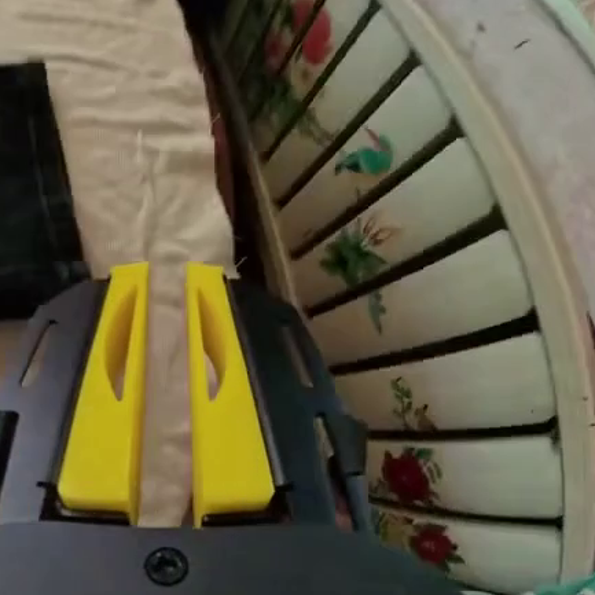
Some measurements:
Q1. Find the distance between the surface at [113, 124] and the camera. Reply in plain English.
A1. Depth: 0.282 m.

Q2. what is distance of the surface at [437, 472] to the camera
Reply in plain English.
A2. That's 0.608 m.

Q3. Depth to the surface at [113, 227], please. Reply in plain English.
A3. Around 0.261 m.

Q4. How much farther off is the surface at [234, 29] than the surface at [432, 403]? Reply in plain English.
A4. Just about 0.339 m.

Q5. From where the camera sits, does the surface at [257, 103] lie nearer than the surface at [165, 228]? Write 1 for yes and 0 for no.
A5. 0

